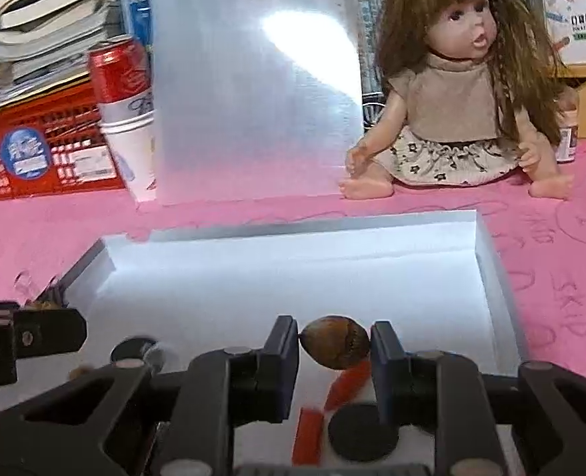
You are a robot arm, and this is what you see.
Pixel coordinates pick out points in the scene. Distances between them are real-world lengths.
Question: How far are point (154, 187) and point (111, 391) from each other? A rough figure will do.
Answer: Approx. 19 in

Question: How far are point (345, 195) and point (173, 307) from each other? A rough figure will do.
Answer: Approx. 8 in

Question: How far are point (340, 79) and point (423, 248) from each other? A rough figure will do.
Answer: Approx. 9 in

